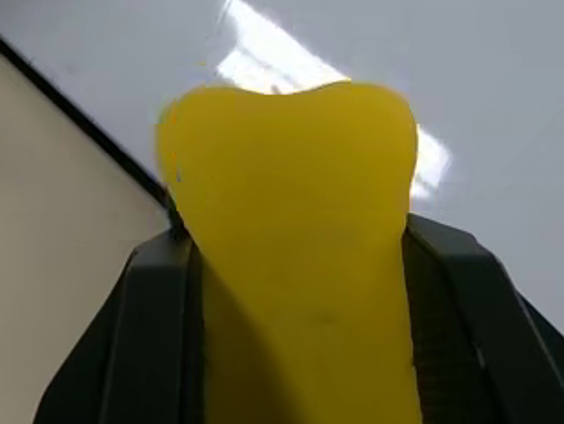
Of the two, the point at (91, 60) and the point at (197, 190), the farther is the point at (91, 60).
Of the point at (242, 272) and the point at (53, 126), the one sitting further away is the point at (53, 126).
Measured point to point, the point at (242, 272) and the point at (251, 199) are 0.01 meters apart.
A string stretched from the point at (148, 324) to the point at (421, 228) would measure 0.04 meters.
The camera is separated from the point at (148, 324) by 0.07 meters.
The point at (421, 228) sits 0.09 meters from the camera.
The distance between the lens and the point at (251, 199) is 0.09 meters.
